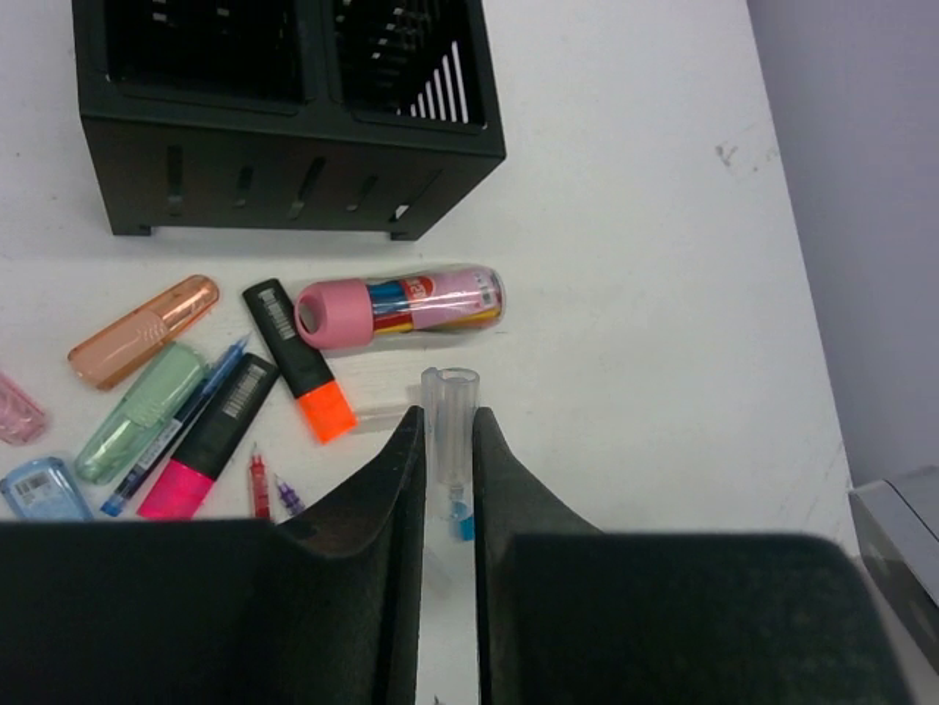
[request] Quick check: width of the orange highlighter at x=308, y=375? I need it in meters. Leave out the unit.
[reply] 0.025
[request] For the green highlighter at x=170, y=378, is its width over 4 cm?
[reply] no
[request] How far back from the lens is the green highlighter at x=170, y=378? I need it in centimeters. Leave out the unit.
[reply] 31.4
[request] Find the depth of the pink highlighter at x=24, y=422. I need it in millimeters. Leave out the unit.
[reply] 285
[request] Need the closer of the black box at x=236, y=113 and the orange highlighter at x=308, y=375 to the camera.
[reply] black box
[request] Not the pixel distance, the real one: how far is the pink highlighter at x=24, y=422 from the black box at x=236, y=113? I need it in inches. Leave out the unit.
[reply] 7.5
